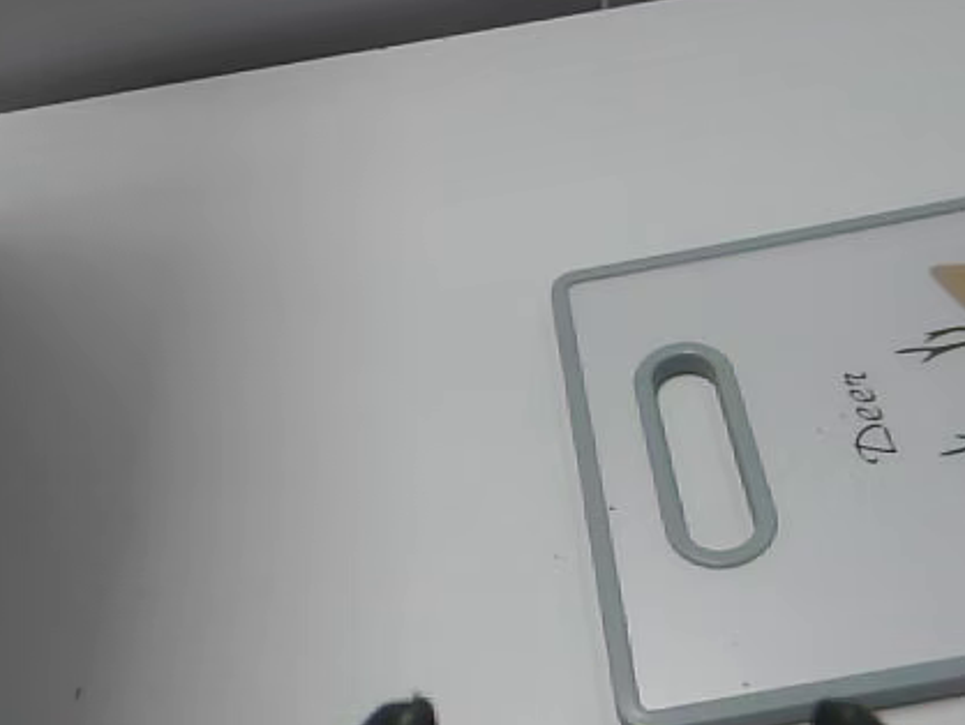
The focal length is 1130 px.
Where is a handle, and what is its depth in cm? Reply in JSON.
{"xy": [679, 359], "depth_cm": 45.7}
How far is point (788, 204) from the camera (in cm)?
51.5
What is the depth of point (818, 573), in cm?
38.5
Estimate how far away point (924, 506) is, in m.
0.40
